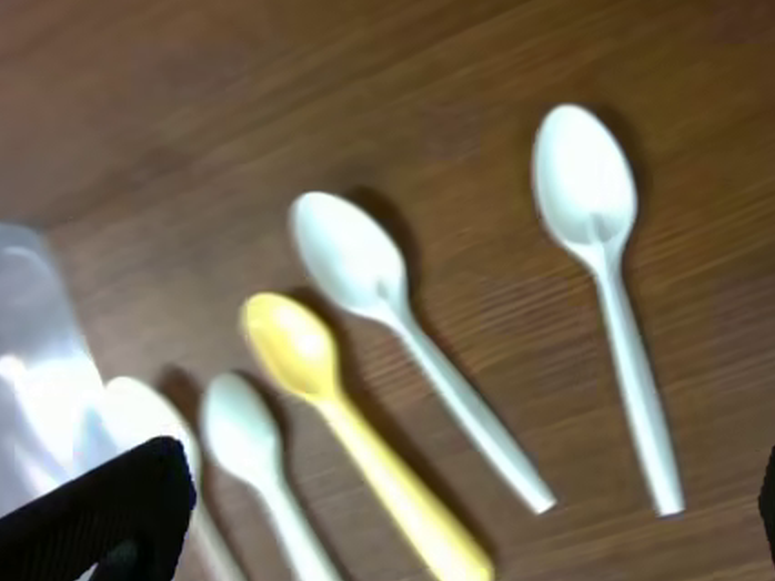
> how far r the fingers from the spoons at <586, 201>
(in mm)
Distance is 164 millimetres.
